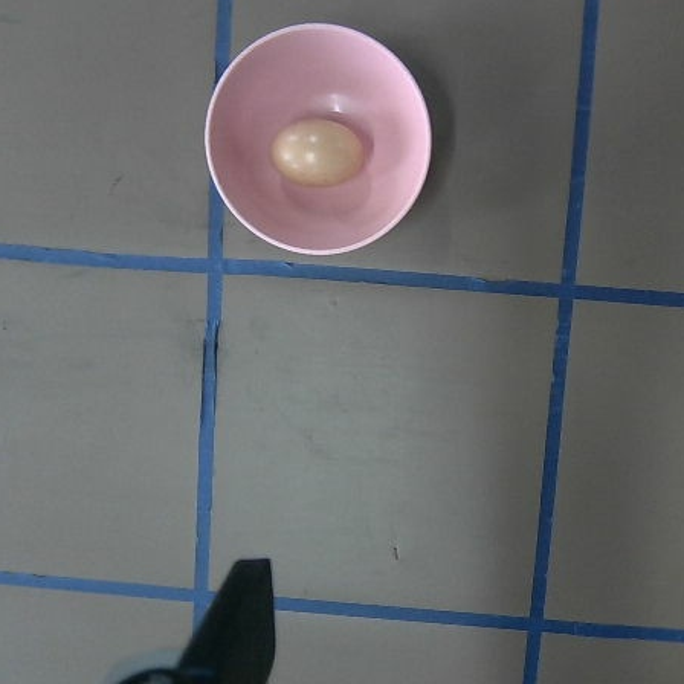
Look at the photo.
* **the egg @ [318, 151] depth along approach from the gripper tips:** 294 mm
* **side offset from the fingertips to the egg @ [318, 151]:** left 81 mm
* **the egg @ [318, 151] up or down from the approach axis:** up
